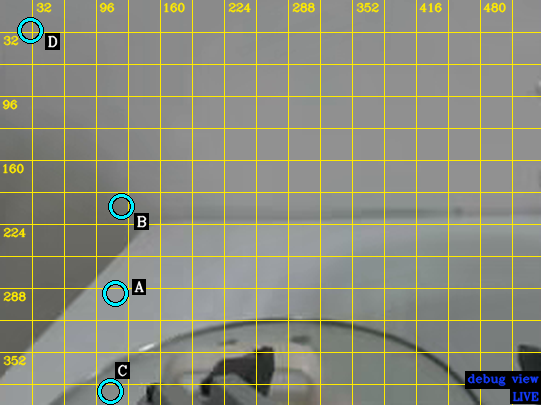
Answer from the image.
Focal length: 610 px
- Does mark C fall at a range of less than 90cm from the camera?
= yes
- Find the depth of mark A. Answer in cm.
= 56.3
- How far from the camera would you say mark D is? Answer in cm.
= 67.7
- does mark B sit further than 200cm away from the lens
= no
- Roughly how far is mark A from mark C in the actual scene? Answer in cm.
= 15.2
